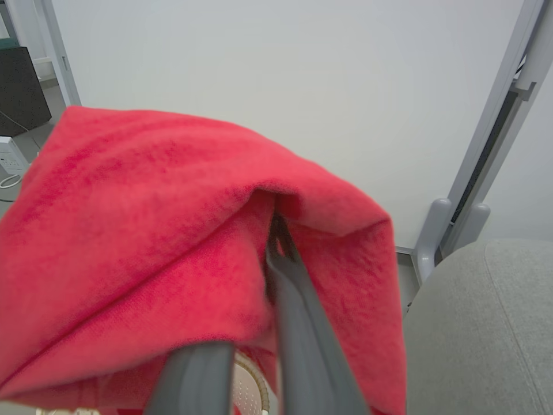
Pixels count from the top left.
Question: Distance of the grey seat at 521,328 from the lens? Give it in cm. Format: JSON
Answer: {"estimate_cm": 27.7}

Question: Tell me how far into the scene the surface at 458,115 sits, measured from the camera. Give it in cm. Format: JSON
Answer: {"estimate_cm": 55.3}

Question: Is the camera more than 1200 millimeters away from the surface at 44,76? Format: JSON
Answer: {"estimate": true}

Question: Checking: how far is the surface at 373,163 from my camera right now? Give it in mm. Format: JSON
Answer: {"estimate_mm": 646}

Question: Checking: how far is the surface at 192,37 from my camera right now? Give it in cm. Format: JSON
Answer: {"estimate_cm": 57.6}

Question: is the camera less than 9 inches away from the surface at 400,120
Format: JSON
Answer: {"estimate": false}

